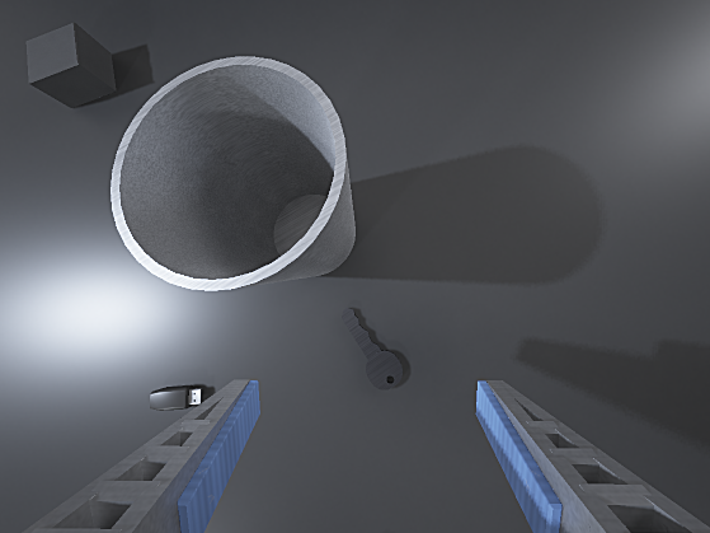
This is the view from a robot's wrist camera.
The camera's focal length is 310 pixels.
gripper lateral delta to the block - Left by 19.2 cm.
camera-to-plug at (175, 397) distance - 16.9 cm.
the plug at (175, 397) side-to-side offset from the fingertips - Left by 10.4 cm.
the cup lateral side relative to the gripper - Left.
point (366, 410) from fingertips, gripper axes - Left by 0.0 cm, down by 5.7 cm and forward by 6.6 cm.
